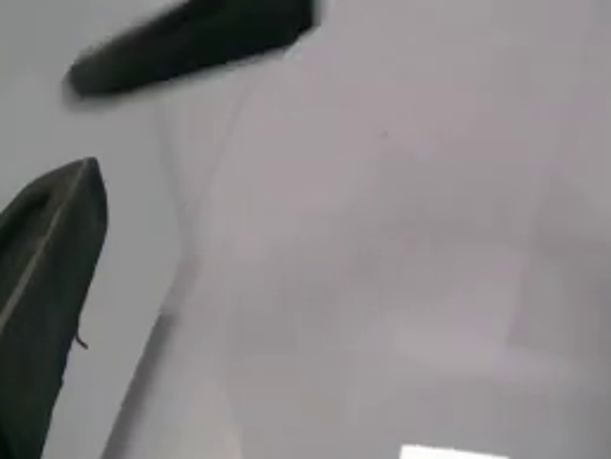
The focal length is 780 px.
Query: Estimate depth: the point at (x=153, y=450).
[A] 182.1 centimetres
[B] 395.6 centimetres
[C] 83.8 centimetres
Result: C
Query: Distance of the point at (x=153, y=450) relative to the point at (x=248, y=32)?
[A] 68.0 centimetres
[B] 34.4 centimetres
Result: A
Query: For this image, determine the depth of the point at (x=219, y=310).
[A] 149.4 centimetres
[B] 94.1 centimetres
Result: B
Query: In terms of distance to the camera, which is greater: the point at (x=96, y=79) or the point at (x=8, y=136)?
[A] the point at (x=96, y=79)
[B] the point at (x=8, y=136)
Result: B
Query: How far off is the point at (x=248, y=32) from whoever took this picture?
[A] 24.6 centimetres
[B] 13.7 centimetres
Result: A
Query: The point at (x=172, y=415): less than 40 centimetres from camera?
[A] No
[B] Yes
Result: A
